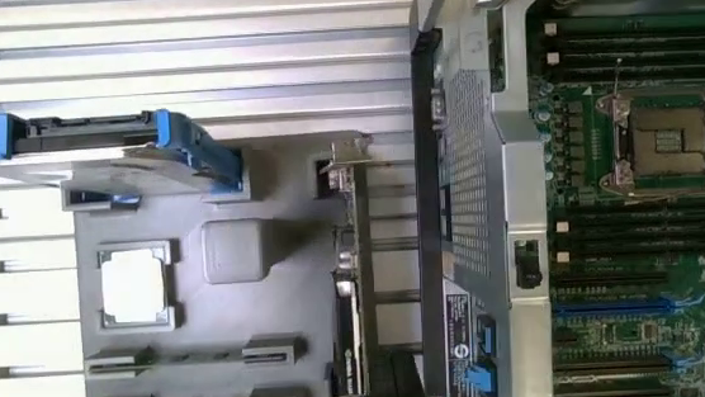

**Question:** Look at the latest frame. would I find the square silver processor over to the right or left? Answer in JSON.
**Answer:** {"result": "left"}

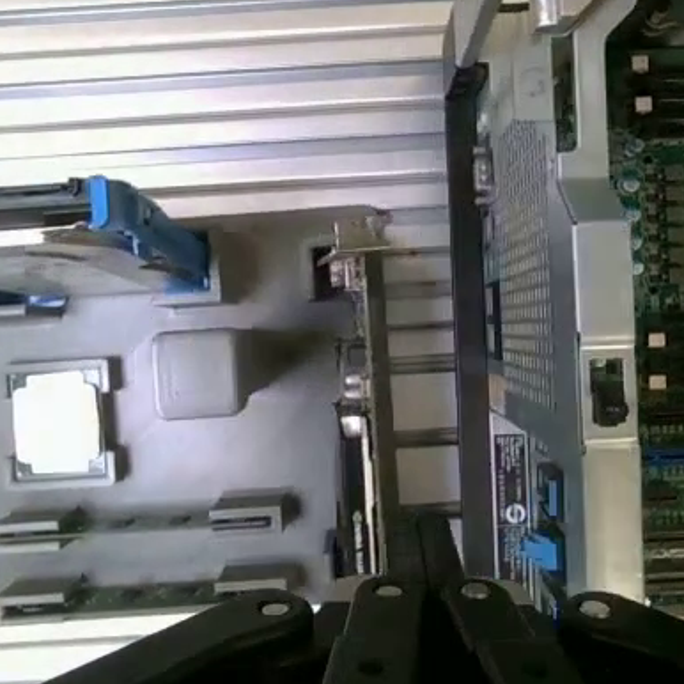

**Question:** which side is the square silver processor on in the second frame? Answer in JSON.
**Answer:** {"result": "left"}

